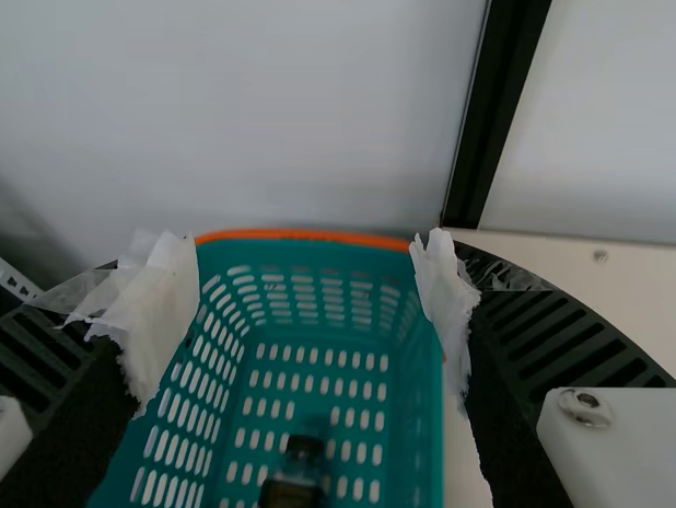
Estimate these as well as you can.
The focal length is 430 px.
<question>Work out how far the dark bottle at (292, 493) is from the camera's viewpoint. Reply in plain English.</question>
<answer>Depth: 39 centimeters.</answer>
<question>Please estimate how far the basket at (419, 429) lies from the dark bottle at (292, 493). Reply in plain English.</question>
<answer>Around 14 centimeters.</answer>
<question>Please report the distance between the lens and the point at (558, 170). Reply in plain English.</question>
<answer>Its depth is about 46 centimeters.</answer>
